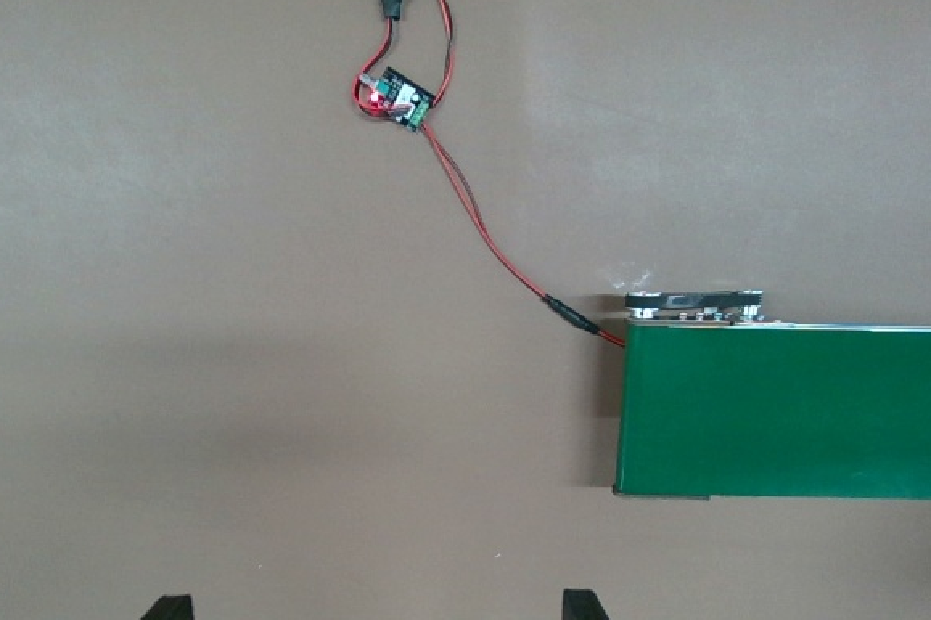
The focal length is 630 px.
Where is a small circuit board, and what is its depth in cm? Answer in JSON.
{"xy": [401, 95], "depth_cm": 53.3}
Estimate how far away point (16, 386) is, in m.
0.623
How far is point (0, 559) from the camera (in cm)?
66.9
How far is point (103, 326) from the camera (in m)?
0.605
